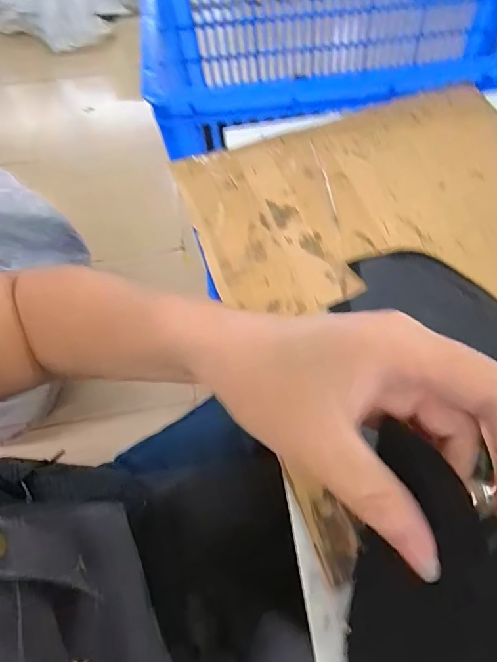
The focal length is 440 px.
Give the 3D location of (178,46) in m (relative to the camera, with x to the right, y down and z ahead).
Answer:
(-0.125, -0.547, 0.829)

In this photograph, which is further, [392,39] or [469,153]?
[392,39]

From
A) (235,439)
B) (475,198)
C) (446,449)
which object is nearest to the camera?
(446,449)

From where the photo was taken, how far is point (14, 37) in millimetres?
1966

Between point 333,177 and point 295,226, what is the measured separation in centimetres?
7.2

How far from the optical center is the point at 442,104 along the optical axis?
444 mm

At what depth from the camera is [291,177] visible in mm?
431

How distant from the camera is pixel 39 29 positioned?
1.926 m

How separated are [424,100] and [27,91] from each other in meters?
1.932

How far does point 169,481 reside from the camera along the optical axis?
0.459 meters

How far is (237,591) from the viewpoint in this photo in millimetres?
419

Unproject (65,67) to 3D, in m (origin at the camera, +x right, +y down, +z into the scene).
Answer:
(-0.762, -1.149, 1.940)

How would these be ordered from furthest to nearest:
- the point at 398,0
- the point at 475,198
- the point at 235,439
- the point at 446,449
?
the point at 398,0 > the point at 235,439 > the point at 475,198 > the point at 446,449

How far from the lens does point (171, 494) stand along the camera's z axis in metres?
0.452

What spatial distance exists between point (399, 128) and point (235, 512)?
1.400 feet

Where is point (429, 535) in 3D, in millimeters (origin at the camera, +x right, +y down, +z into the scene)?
(60, 66, 140)

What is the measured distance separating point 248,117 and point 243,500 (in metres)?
0.421

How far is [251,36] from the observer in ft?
2.727

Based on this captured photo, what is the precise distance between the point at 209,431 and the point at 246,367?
1.172 ft

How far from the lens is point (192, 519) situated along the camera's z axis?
0.441 m

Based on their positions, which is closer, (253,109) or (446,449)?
(446,449)

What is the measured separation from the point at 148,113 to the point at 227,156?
1545 millimetres

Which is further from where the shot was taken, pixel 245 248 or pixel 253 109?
pixel 253 109
